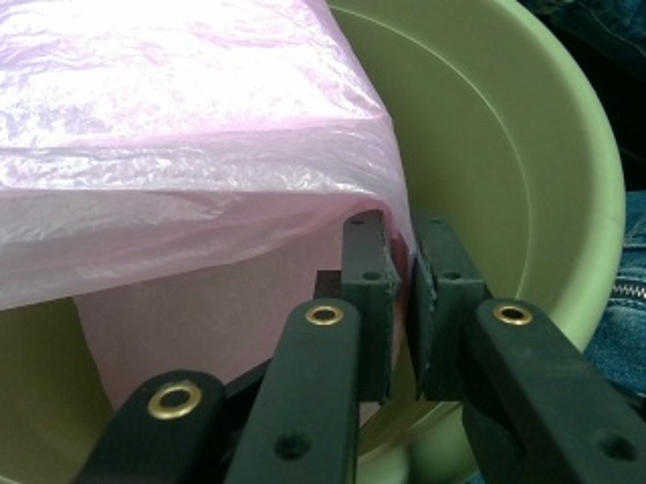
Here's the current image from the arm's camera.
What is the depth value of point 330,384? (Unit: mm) About 57 millimetres.
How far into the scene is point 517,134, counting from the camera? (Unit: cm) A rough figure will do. 14 centimetres.
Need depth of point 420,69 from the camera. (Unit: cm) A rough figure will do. I'd say 19 centimetres.
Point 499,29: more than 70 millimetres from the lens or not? Yes.
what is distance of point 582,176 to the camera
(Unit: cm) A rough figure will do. Somewhere near 11 centimetres.
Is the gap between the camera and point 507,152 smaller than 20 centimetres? Yes.
